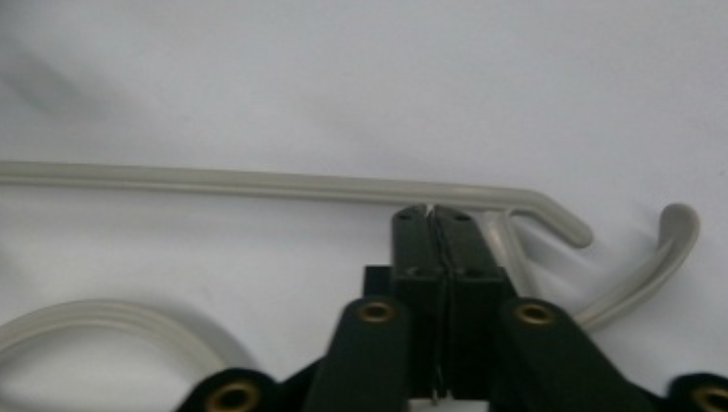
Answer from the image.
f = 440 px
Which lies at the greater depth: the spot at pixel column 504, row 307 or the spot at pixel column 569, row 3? the spot at pixel column 569, row 3
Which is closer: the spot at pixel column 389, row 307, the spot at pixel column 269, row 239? the spot at pixel column 389, row 307
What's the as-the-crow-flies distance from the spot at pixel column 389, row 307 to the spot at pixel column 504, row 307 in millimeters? 20 mm
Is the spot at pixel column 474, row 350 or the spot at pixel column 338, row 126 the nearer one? the spot at pixel column 474, row 350
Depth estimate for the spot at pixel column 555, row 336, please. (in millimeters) 67 mm
